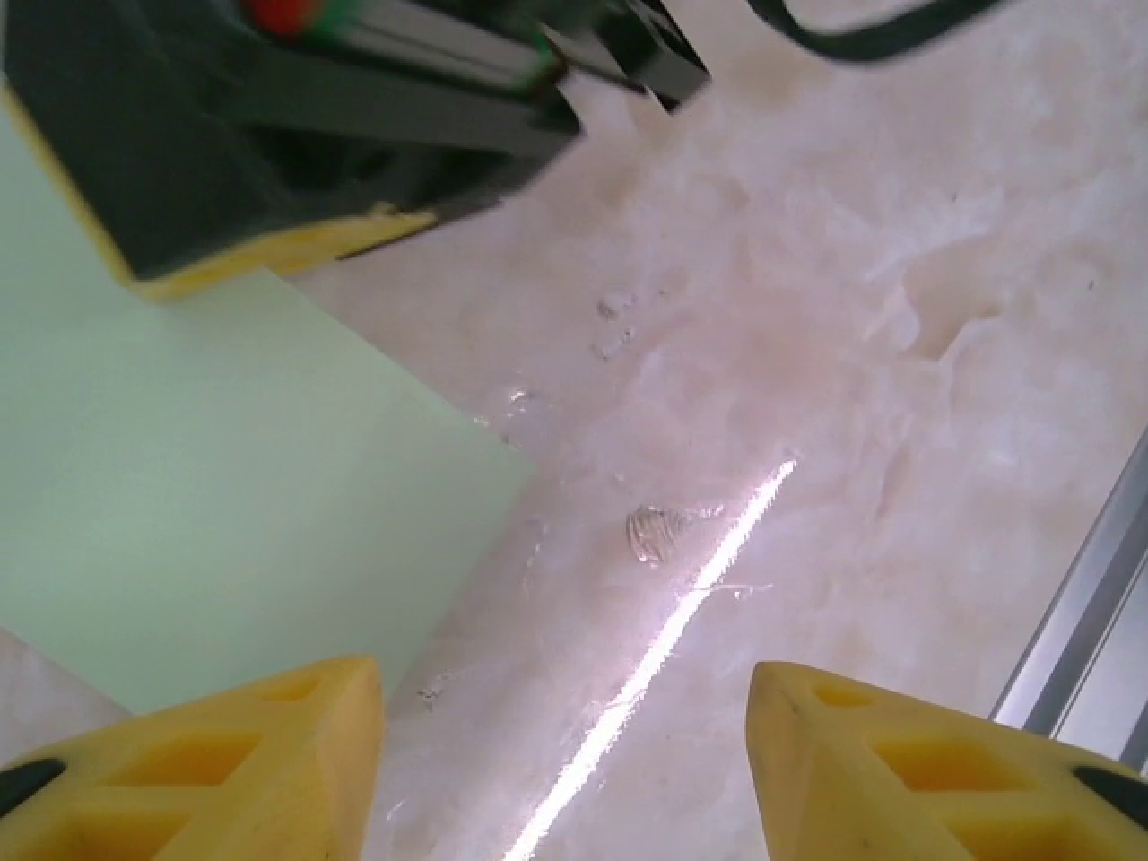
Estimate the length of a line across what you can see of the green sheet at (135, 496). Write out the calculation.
Physical size ~ 9.1 cm
Endpoints: (39, 646), (276, 278)
Apparent size = sqrt((276 - 39)**2 + (646 - 278)**2) = 438 px
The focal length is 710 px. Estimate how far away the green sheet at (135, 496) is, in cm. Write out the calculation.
Distance = focal length * physical size / apparent size = 710 * 9.1 / 438 = 14.8 cm
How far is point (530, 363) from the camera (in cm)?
17.1
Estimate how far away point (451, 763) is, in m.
0.156
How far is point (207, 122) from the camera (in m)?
0.075
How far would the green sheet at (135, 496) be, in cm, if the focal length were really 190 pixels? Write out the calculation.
Distance = focal length * physical size / apparent size = 190 * 9.1 / 438 = 3.9 cm
